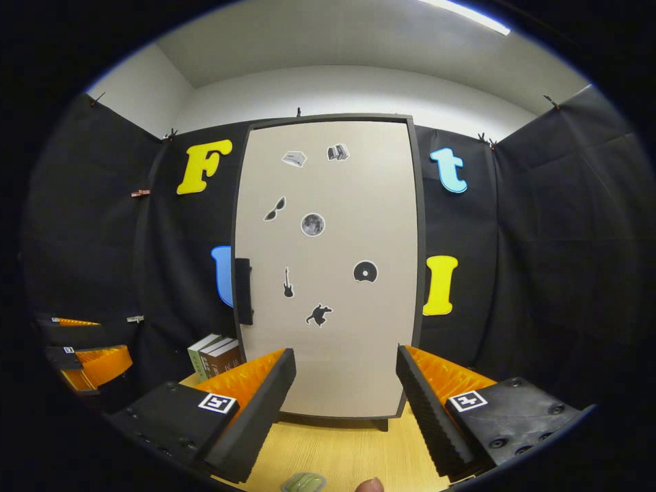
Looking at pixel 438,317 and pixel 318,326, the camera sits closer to pixel 318,326.
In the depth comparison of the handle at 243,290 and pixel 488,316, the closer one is the handle at 243,290.
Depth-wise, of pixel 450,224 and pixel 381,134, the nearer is pixel 381,134.
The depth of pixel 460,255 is 37.8 inches.
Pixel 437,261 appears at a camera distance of 37.7 inches.
